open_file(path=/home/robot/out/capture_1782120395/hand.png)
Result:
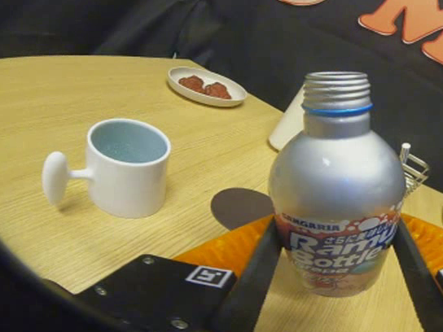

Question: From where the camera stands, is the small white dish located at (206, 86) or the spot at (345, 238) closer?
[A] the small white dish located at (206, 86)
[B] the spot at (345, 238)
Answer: B

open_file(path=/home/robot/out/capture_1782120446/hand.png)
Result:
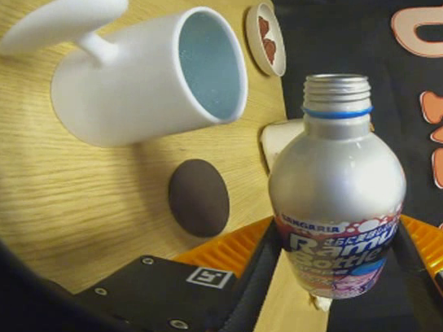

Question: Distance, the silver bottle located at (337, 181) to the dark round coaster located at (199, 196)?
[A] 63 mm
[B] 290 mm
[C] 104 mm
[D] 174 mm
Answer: D

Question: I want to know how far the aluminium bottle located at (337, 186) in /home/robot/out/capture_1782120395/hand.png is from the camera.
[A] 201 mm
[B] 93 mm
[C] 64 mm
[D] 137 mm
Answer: B

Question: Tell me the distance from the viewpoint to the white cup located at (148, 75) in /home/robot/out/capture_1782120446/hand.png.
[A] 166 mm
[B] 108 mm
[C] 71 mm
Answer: B

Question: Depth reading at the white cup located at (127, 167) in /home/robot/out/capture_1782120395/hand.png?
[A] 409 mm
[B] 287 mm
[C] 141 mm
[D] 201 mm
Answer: D

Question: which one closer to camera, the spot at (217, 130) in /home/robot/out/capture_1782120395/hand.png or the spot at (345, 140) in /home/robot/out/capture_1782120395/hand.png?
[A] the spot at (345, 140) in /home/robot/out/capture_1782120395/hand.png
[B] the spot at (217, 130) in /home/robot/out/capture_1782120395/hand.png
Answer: A

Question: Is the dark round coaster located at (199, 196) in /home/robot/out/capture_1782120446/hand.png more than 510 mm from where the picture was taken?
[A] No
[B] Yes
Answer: A

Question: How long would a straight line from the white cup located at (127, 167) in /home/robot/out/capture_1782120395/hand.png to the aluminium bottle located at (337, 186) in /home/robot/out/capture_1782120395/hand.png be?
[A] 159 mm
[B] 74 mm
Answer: A

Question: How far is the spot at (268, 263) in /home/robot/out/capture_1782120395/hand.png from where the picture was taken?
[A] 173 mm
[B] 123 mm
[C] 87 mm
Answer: B

